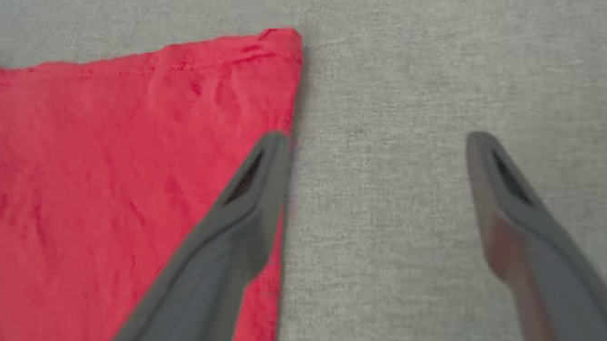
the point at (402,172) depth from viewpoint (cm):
20
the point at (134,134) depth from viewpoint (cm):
26
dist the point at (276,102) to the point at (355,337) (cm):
12
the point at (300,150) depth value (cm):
22
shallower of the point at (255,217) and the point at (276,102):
point at (255,217)
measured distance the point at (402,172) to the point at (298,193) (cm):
5
